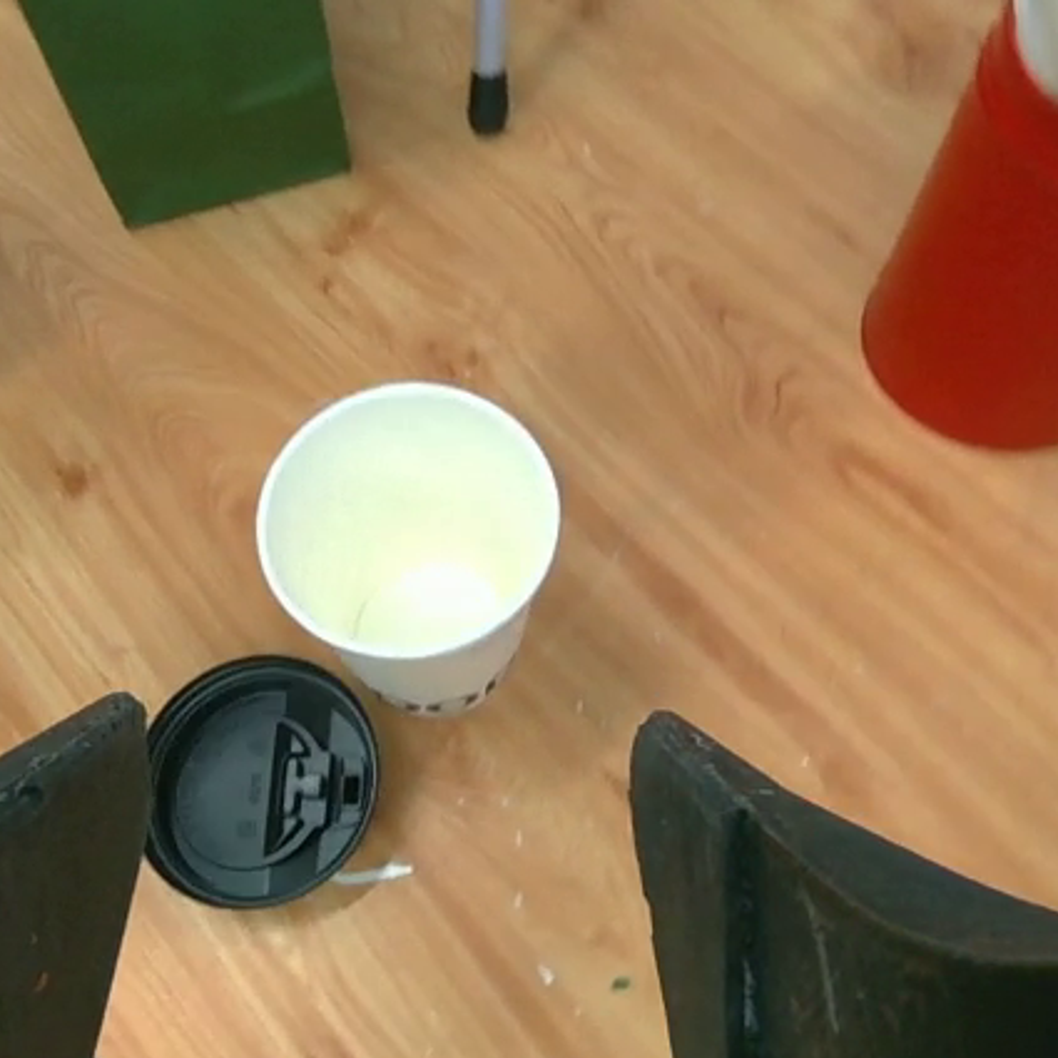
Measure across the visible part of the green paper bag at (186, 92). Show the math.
Actual size ~ 10.8 cm
Edge pixels: (74, 114), (328, 66)
Size in the image = sqrt((328 - 74)**2 + (114 - 66)**2) = 258 px
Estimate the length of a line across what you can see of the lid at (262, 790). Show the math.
Actual size ~ 8.9 cm
Edge pixels: (262, 658), (262, 904)
Size in the image = 904 - 658 = 246 px
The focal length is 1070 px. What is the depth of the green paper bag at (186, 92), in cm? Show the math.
Distance from the camera = focal length * actual size / size in the image = 1070 * 10.8 / 258 = 44.8 cm
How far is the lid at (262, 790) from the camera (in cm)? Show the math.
Distance from the camera = focal length * actual size / size in the image = 1070 * 8.9 / 246 = 38.7 cm
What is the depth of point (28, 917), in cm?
10.3
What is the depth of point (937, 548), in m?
0.411
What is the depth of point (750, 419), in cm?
43.9
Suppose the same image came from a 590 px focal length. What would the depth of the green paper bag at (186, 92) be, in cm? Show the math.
Distance from the camera = focal length * actual size / size in the image = 590 * 10.8 / 258 = 24.7 cm
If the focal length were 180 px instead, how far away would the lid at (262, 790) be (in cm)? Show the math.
Distance from the camera = focal length * actual size / size in the image = 180 * 8.9 / 246 = 6.5 cm
